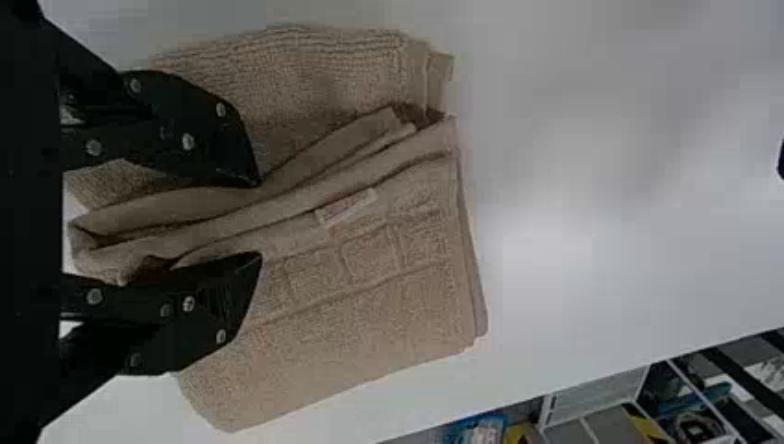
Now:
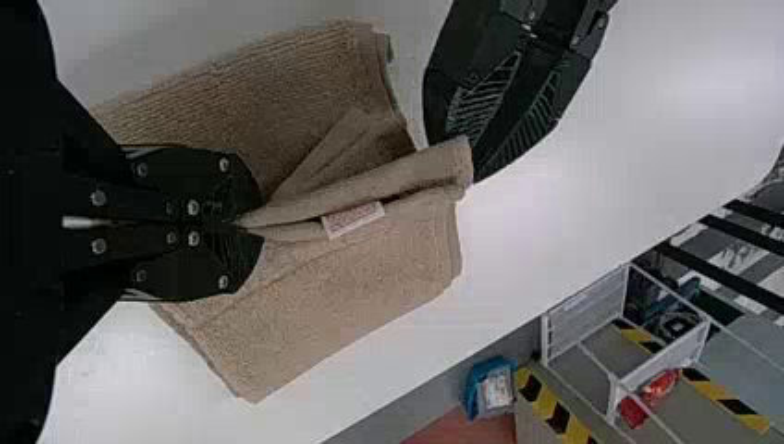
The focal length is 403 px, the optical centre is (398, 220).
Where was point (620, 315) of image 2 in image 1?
[633, 400]
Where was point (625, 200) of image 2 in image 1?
[697, 287]
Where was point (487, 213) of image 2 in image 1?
[540, 262]
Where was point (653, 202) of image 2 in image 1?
[728, 297]
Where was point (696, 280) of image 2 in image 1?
[726, 385]
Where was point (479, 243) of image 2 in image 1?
[523, 293]
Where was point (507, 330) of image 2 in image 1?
[526, 396]
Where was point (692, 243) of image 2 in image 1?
[731, 347]
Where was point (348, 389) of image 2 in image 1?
[335, 416]
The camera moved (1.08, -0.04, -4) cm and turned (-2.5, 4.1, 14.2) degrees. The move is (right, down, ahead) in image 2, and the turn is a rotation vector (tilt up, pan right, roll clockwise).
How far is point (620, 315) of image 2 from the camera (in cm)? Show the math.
In image 1: (633, 400)
Lens distortion: small
Without the rotation = (633, 400) rotated by (2.5, -4.1, -14.2) degrees = (625, 317)
Shift in x = 625 − 620 = 5 px, too small to triangulate
Depth ≈ 217.3 cm
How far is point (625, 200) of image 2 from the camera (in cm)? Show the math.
In image 1: (697, 287)
Lens distortion: small
Without the rotation = (697, 287) rotated by (2.5, -4.1, -14.2) degrees = (659, 198)
Shift in x = 659 − 625 = 34 px
Pixels from centre = 659 − 398 = 261 px
Depth = (focal length × move right − pixels from centre × move ahead) / shift = (403 × 1.08 − 261 × (-4)) / 34 = (435.24 − (-1044)) / 34 = 1479.24 / 34 = 43.5 cm
